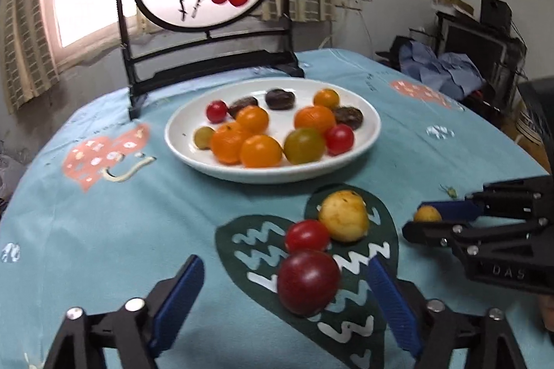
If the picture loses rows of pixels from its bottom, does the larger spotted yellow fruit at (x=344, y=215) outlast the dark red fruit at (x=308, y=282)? yes
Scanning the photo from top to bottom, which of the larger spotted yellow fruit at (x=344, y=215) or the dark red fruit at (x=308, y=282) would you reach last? the dark red fruit
